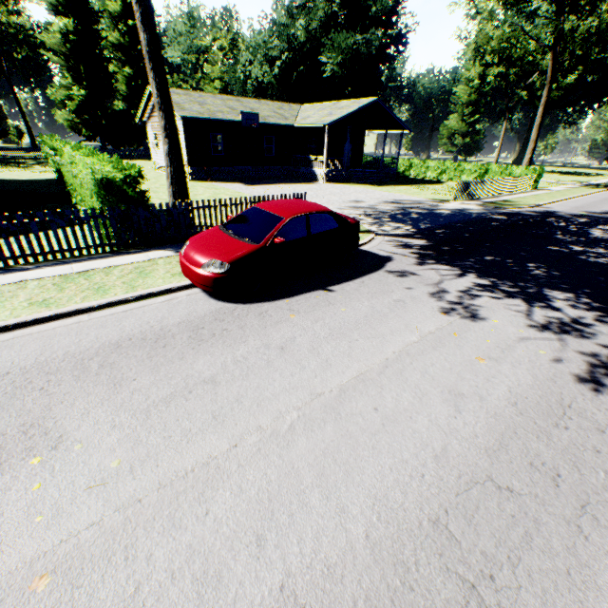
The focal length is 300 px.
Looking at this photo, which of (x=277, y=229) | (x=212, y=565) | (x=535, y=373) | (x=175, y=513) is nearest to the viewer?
(x=212, y=565)

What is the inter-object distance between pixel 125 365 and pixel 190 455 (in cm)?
206

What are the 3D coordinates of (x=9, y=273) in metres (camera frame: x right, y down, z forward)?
(-6.94, -0.73, 7.18)

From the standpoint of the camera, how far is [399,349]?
5172 mm

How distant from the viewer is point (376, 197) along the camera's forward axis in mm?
20656

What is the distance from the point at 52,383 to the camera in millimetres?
4188

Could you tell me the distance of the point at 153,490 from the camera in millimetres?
2957

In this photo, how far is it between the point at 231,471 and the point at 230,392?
1.15 meters

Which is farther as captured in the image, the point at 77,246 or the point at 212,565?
the point at 77,246

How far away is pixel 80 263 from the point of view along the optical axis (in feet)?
25.8

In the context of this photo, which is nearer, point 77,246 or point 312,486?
point 312,486

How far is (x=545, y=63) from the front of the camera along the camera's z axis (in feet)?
144

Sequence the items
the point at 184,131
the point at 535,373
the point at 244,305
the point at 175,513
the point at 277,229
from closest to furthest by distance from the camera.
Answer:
the point at 175,513 → the point at 535,373 → the point at 244,305 → the point at 277,229 → the point at 184,131

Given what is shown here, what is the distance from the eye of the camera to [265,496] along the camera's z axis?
2.95 metres

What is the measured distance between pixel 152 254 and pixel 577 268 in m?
12.6

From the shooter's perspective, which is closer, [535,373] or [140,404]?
[140,404]

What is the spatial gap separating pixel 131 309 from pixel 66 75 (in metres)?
56.7

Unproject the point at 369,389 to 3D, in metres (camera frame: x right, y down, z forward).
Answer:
(0.92, 1.21, 4.28)

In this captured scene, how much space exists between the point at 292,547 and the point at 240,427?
4.51 ft

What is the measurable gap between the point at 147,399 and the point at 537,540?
4.40m

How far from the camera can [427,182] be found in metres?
30.4

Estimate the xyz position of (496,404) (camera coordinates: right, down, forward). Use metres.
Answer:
(2.61, 1.36, 4.12)

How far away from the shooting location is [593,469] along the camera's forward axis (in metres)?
3.32
